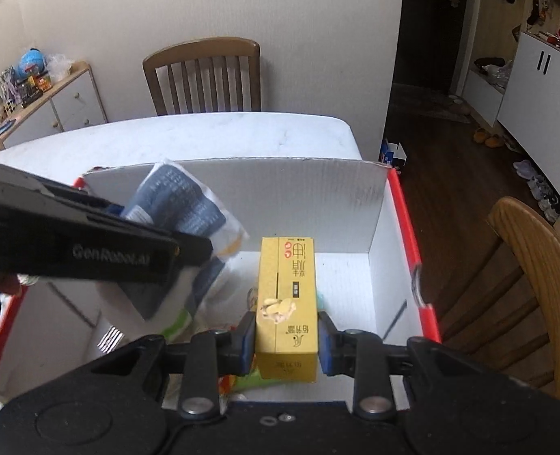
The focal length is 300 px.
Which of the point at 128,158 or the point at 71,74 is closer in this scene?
the point at 128,158

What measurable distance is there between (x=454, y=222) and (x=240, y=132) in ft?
3.778

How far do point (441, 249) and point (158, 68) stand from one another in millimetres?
1260

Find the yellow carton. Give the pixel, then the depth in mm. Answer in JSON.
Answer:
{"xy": [287, 296], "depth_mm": 129}

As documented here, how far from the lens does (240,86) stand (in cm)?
93.5

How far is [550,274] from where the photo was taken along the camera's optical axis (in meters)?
0.255

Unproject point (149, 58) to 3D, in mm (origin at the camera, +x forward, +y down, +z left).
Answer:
(812, -560, 430)

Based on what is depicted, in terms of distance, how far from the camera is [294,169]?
224 mm

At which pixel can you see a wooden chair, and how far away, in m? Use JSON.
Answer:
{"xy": [203, 76], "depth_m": 0.930}

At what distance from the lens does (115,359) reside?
0.072 metres

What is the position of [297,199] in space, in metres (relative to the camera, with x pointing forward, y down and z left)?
(0.242, -0.022, -0.014)

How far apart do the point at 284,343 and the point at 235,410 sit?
0.207 feet

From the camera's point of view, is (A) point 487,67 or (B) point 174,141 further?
(A) point 487,67

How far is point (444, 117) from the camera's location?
6.061 feet

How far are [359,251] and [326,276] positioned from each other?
0.140ft

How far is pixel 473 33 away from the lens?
142.7 centimetres

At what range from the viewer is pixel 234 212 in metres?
0.251

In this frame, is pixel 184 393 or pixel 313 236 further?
pixel 313 236

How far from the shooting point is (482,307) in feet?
1.285
